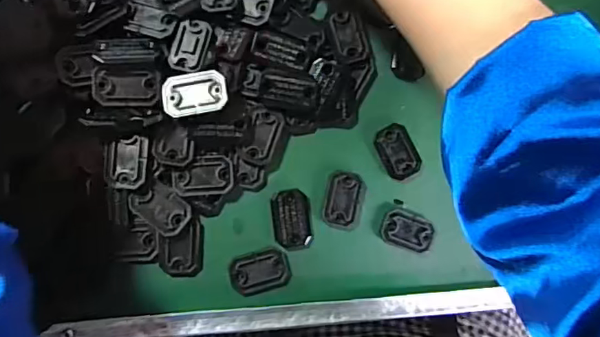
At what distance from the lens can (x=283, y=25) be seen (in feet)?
1.201

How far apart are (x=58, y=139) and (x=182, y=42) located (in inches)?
4.11

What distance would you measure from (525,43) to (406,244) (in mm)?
185

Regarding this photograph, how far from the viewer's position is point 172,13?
33.9cm

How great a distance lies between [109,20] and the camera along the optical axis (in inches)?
13.12

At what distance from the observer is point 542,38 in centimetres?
24.9

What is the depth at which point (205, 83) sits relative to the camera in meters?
0.343

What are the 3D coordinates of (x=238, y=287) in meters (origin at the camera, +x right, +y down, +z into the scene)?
(-0.044, 0.086, 0.369)

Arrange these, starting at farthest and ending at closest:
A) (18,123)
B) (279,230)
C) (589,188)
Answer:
(279,230), (18,123), (589,188)

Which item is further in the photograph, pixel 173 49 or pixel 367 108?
pixel 367 108

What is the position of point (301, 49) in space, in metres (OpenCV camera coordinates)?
(0.001, -0.085, 0.366)

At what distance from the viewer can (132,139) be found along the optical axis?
1.131 feet

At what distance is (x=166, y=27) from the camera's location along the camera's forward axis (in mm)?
341

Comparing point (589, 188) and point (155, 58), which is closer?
point (589, 188)

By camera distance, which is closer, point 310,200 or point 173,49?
point 173,49

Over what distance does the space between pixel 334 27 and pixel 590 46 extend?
0.584ft

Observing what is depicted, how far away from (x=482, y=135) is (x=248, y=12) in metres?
0.180

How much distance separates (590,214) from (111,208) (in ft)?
0.935

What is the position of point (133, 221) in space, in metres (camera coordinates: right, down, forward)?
(-0.116, 0.037, 0.356)

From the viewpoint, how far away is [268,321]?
14.80 inches

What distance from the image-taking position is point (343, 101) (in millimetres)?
377

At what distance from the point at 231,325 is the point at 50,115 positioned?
0.190 m

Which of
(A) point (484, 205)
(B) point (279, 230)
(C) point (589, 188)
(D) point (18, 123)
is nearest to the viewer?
(C) point (589, 188)
